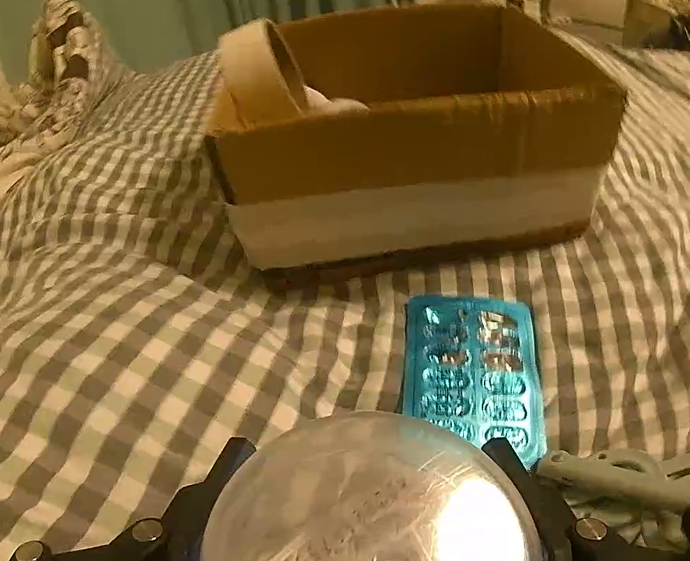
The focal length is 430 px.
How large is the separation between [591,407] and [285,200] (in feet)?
0.581

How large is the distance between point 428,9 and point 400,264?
0.713 ft

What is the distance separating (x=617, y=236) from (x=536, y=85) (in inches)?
4.93

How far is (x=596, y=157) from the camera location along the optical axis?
0.199 metres

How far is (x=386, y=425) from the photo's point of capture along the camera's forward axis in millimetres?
87

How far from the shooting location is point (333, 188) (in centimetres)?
20.1

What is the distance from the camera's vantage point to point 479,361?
19.7cm

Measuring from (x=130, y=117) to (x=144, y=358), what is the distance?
413 mm

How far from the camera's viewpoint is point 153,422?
127 mm

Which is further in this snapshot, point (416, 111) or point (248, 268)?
point (248, 268)

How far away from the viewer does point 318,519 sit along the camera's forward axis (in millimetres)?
70

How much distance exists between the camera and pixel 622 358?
18.5cm

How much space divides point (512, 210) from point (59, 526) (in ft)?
0.800

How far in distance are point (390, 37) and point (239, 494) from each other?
338 millimetres

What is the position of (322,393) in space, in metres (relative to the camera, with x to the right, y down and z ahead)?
(-0.010, 0.049, 0.182)

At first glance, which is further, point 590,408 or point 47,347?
point 590,408

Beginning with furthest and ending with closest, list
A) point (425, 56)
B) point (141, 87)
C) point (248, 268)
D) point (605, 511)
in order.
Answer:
point (141, 87) > point (425, 56) > point (248, 268) > point (605, 511)

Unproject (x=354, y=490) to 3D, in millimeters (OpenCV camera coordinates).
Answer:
(1, 39, 74)

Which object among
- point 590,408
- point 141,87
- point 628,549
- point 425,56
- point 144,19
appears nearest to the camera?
point 628,549

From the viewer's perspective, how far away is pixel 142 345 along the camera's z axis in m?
0.151

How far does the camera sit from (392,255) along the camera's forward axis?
0.788ft

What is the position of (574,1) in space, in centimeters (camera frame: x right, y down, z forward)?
(94.4, -124.8, 136.9)

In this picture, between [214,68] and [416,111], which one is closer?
[416,111]
